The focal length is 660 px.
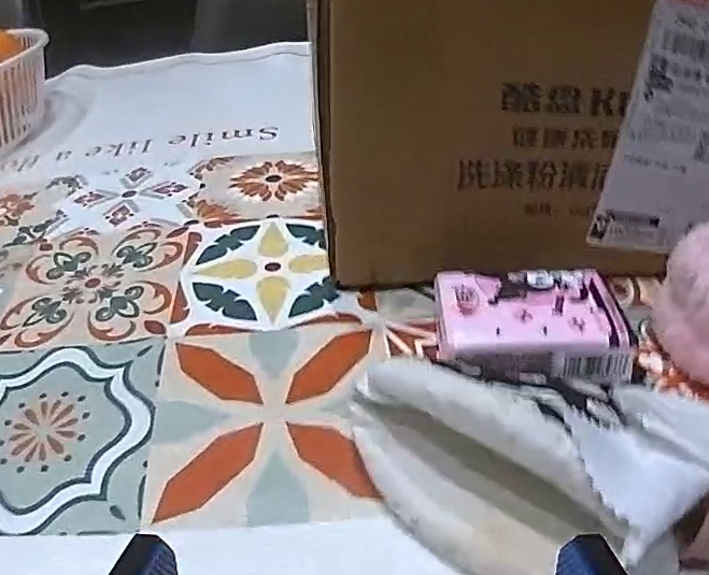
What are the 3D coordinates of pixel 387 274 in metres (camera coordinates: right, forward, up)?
(0.015, 0.293, 0.006)

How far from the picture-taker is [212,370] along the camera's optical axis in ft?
0.850

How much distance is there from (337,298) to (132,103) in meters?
0.353

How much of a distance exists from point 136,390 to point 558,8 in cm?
21.9

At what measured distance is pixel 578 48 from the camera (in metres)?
0.236

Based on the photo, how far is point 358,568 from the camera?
0.184m

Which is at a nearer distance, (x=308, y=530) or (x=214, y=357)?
(x=308, y=530)

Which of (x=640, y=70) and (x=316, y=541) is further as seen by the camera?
(x=640, y=70)

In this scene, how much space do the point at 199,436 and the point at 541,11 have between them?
202mm

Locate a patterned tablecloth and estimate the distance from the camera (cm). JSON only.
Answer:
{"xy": [31, 396], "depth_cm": 24.8}

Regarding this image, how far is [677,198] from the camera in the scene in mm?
279

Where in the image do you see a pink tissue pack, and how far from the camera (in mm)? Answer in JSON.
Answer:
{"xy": [532, 315], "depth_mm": 237}

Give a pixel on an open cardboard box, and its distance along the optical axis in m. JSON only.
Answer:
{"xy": [548, 105], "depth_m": 0.250}

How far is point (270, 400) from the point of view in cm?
24.4

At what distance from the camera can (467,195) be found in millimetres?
272

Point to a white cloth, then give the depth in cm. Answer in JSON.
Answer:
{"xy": [655, 460], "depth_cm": 16.0}

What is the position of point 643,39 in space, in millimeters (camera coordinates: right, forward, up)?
(114, 234, 102)

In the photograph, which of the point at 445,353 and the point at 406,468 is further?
the point at 445,353

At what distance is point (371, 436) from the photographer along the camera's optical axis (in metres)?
0.203

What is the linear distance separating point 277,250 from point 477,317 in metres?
0.129

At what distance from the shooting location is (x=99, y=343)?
0.275 m
